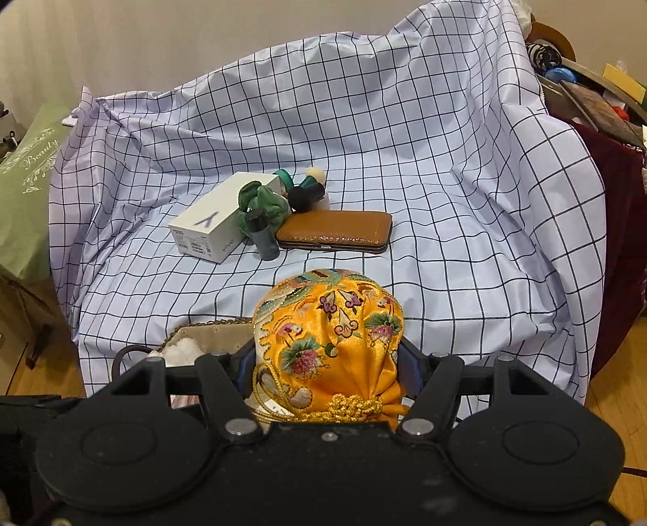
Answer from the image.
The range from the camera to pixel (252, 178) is 19.4 inches.
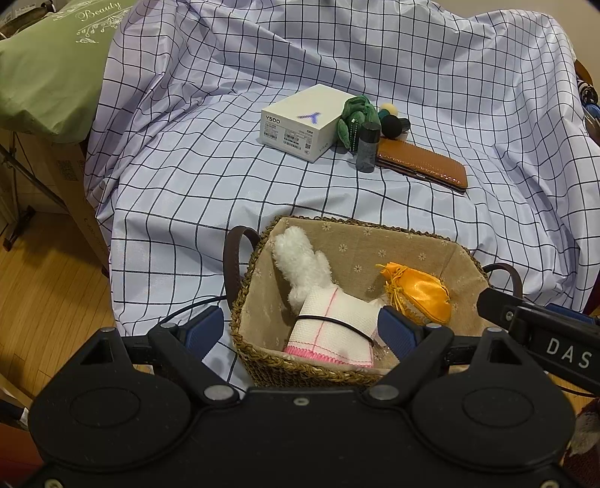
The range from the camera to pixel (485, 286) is 9.7 inches.
